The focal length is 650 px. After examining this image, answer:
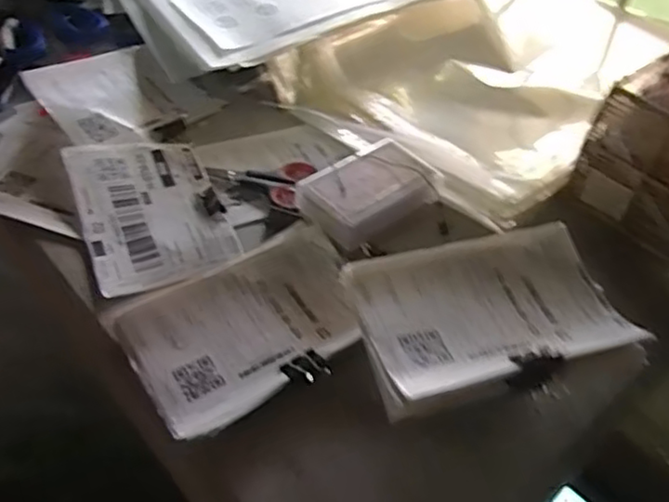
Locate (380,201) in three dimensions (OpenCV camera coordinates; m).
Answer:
(0.034, -0.036, 0.478)

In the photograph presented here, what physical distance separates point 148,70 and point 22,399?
0.312 metres

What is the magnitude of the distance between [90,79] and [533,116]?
0.397 metres

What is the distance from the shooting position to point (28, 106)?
0.569 meters

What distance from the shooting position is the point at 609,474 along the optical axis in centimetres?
68.5

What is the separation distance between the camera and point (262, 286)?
0.446 metres

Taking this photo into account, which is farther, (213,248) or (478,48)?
(478,48)

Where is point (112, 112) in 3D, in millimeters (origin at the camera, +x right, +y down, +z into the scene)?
(-189, -117, 557)

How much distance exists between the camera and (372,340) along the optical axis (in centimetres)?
36.8

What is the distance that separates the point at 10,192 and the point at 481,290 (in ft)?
1.172

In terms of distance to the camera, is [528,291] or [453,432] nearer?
[453,432]

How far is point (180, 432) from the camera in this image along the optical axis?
0.370 m

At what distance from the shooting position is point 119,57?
0.592 metres

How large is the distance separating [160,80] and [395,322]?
0.355 meters

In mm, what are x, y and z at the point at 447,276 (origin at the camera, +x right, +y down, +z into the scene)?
(70, 16, 405)

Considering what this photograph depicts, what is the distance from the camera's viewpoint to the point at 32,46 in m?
0.595

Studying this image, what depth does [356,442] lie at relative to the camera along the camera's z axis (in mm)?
375

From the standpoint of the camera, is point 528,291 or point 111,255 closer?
point 528,291

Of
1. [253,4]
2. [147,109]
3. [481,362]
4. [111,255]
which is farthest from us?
[253,4]

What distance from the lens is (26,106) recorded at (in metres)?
0.569

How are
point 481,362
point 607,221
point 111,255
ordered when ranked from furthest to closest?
point 607,221, point 111,255, point 481,362

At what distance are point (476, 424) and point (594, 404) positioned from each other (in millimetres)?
81

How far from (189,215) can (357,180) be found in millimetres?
131
